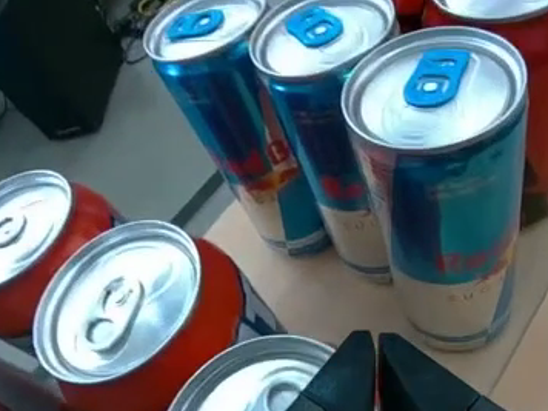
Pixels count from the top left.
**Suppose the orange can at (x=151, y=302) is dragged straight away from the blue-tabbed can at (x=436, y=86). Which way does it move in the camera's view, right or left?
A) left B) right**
A

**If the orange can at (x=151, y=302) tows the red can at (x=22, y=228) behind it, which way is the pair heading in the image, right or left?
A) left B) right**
B

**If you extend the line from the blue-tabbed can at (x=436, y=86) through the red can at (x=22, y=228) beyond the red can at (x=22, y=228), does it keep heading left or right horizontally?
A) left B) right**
A

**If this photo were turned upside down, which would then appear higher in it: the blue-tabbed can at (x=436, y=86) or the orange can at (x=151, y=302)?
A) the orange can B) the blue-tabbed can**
A

